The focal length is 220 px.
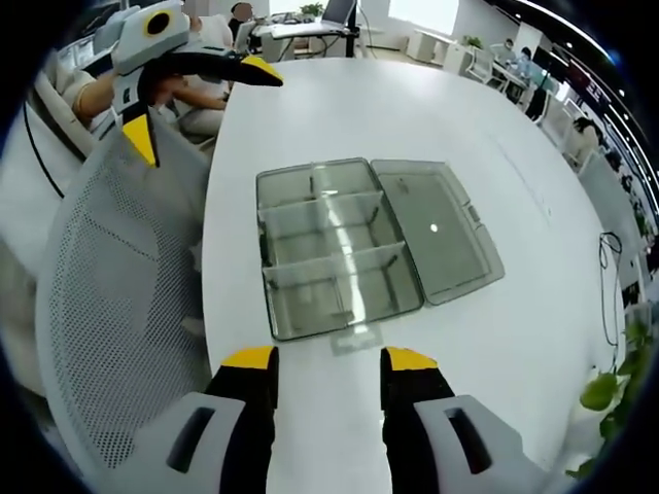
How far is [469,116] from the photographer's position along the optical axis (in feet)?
1.248

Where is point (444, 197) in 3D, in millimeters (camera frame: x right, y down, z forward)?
(131, -63, 221)

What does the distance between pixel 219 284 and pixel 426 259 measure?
7.93 inches

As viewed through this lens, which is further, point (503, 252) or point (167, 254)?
point (503, 252)

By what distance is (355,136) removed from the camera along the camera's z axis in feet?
0.984

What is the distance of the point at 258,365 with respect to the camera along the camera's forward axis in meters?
0.086

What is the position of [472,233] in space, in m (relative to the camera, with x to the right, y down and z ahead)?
(0.155, -0.020, 0.201)

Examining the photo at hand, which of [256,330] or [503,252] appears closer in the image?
[256,330]

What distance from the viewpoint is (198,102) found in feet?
2.307

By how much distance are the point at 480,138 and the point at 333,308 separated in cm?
45.9

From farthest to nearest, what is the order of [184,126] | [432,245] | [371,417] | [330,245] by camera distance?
1. [184,126]
2. [330,245]
3. [432,245]
4. [371,417]

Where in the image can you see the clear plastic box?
(327, 252)

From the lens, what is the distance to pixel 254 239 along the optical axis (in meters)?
0.221

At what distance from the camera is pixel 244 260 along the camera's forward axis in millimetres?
211

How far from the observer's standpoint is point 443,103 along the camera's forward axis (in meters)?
0.394

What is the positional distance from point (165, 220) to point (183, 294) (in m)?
0.092

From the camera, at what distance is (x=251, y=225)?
0.228 meters

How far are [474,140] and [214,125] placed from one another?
1074 millimetres

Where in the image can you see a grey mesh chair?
[114, 289]
